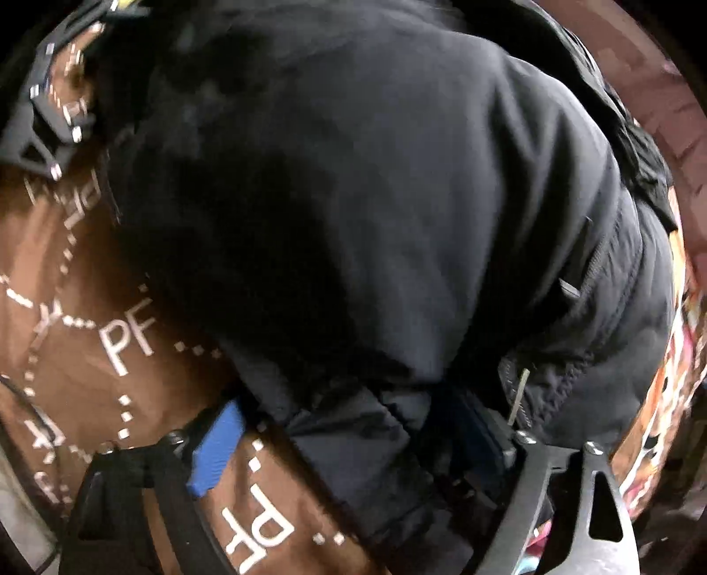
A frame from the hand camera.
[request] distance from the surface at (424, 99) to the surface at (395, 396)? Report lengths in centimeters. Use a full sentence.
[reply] The Euclidean distance from the surface at (424, 99) to the surface at (395, 396) measures 10 centimeters.
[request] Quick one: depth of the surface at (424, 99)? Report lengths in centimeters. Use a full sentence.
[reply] Along the camera's viewing axis, the surface at (424, 99) is 6 centimeters out.
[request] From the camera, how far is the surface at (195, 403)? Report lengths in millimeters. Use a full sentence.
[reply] Looking through the camera, the surface at (195, 403) is about 87 millimeters away.
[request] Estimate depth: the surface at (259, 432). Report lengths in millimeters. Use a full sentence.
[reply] In camera coordinates, the surface at (259, 432) has a depth of 88 millimeters.
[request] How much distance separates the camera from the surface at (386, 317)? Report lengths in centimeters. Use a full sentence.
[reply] The surface at (386, 317) appears at a camera distance of 8 centimeters.
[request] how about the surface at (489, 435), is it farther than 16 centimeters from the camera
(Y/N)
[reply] N
